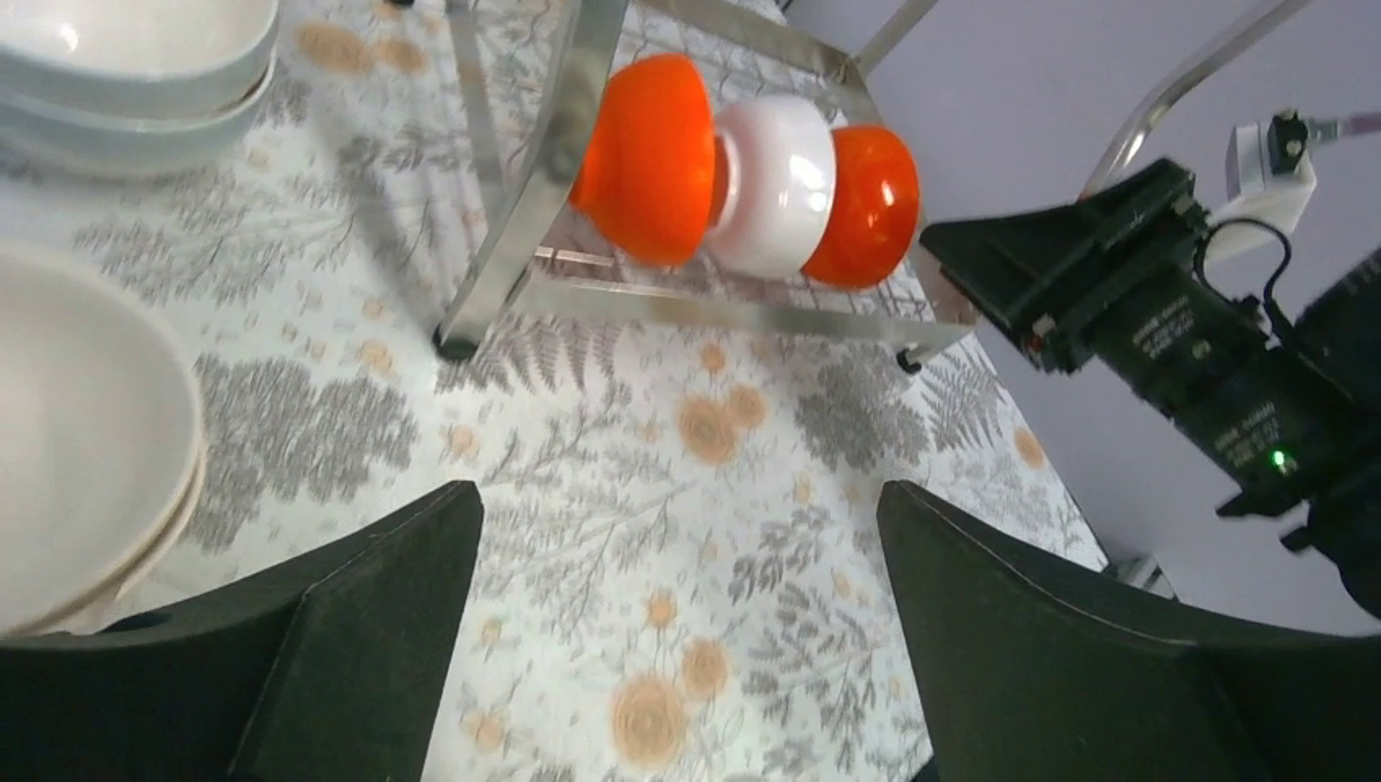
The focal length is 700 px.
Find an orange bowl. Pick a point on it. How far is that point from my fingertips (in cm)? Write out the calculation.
Where the fingertips would meet: at (683, 487), depth ≈ 14.9 cm
Orange bowl: at (645, 183), depth ≈ 34.4 cm
Forward = object depth − fingertip depth = 34.4 − 14.9 = 19.5 cm
Right of the fingertips ≈ -2.1 cm
Down from the fingertips ≈ -12.4 cm
Straight-line distance = √(forward² + right² + down²) = √(19.5² + (-2.1)² + (-12.4)²) = 23.2 cm
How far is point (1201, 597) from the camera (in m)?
0.662
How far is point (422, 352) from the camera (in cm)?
35.4
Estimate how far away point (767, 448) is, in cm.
45.8
